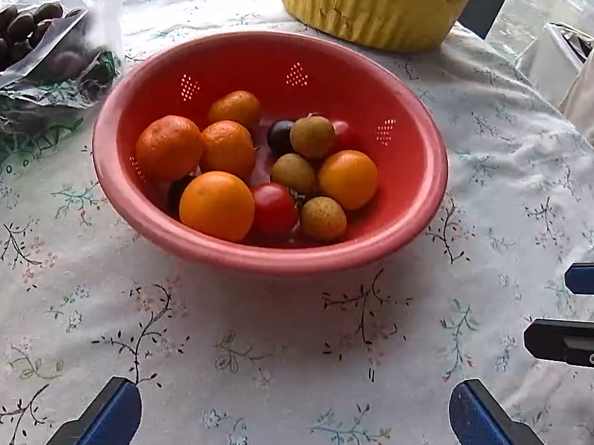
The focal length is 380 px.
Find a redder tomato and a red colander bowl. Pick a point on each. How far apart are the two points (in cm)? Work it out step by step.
Redder tomato: pixel (276, 213), depth ≈ 19.9 cm
Red colander bowl: pixel (297, 76), depth ≈ 24.9 cm
Gap across the image ≈ 11.4 cm
Depth gap = 24.9 - 19.9 = 5.0 cm
Total distance = √(gap across the image² + depth gap²) = √(11.4² + 5.0²) = 12.4 cm
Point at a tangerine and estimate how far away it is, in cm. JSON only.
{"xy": [169, 148], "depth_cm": 18.0}
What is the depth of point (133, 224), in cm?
14.8
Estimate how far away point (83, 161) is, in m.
0.225
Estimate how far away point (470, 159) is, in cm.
28.0
